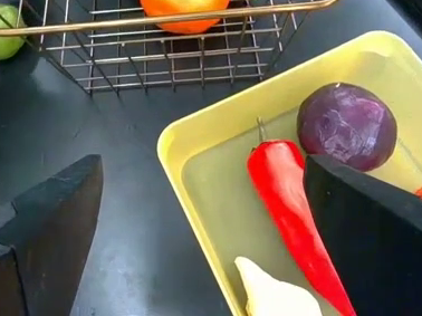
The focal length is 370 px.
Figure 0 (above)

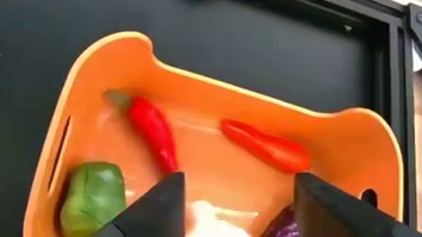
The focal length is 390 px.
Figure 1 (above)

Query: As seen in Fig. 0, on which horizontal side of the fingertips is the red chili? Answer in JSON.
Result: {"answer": "right"}
